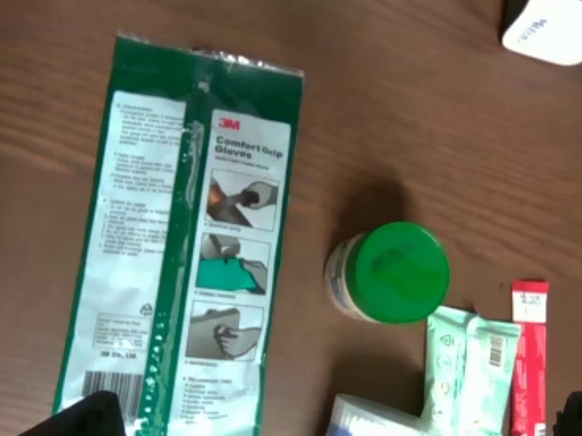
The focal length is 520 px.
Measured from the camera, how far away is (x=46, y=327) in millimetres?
362

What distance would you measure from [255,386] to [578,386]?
28.4cm

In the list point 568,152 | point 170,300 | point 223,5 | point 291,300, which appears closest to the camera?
point 170,300

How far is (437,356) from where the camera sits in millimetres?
387

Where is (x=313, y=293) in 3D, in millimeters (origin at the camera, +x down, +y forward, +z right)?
(58, 397, 19)

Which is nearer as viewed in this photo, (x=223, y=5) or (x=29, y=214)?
(x=29, y=214)

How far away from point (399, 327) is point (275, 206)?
0.138m

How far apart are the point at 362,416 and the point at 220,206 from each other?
0.577ft

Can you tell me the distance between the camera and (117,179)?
0.375 metres

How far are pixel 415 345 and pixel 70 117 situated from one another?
12.26 inches

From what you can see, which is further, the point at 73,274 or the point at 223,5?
the point at 223,5

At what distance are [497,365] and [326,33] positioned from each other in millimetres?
306

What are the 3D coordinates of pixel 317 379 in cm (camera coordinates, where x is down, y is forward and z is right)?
(12.4, 38.7, 2.0)

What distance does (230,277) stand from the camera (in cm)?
37.0

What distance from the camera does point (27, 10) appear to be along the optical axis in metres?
0.393

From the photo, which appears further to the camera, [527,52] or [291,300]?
[527,52]

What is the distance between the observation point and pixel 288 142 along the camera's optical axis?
1.323 ft

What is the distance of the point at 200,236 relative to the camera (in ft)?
1.217

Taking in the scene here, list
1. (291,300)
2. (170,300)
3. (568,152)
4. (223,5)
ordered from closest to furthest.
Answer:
1. (170,300)
2. (291,300)
3. (223,5)
4. (568,152)

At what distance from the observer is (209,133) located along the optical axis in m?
0.388

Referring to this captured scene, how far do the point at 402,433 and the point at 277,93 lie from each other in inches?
10.47

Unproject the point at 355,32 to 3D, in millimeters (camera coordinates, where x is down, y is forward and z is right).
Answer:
(-157, 437, 55)

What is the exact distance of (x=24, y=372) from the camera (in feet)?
1.165
